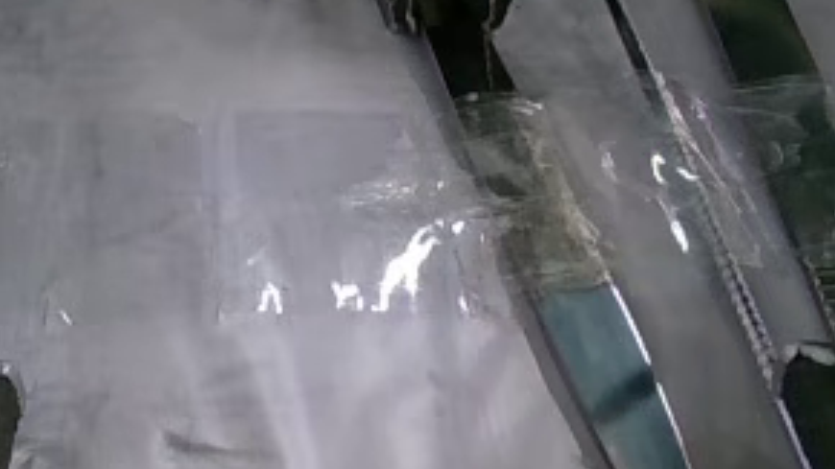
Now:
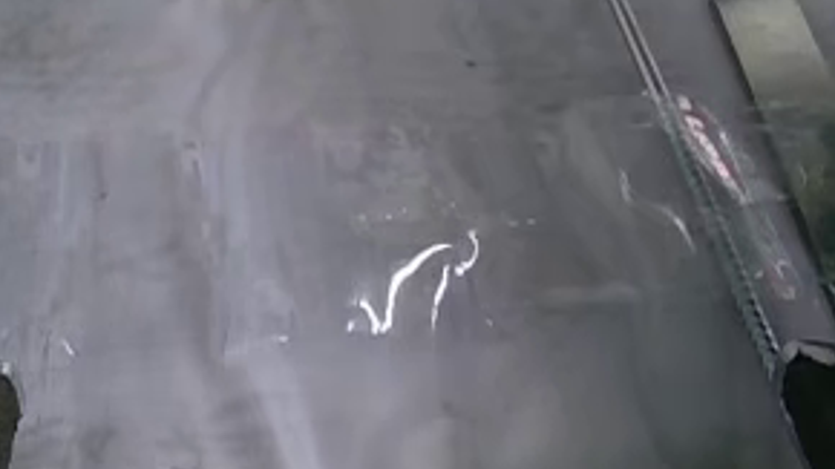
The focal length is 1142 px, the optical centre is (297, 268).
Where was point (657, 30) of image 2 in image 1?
[642, 15]
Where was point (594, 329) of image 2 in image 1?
[576, 300]
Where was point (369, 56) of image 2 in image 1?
[360, 39]
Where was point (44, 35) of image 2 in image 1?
[41, 19]
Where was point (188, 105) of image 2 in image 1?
[182, 85]
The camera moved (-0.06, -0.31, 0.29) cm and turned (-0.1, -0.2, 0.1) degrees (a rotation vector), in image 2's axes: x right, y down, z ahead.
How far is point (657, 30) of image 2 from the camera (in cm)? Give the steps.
Match in image 1: (642, 15)
Lens distortion: small
With the camera's turn undone = (642, 15) rotated by (0.1, 0.2, -0.1) degrees = (646, 12)
Shift in y = 12 - 30 = -18 px
Pixels from centre = 12 - 268 = -256 px
Depth = (focal length * move down - pixels from centre * move ahead) / shift = (1142 * (-0.31) - (-256) * 0.29) / (-18) = (-354.02 - (-74.24)) / (-18) = -279.78 / (-18) = 15.5 cm
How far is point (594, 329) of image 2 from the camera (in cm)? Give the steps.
Match in image 1: (576, 300)
Lens distortion: small
With the camera's turn undone = (576, 300) rotated by (0.1, 0.2, -0.1) degrees = (580, 298)
Shift in y = 298 - 329 = -31 px
Pixels from centre = 298 - 268 = 30 px
Depth = (focal length * move down - pixels from centre * move ahead) / shift = (1142 * (-0.31) - 30 * 0.29) / (-31) = (-354.02 - 8.7) / (-31) = -362.72 / (-31) = 11.7 cm
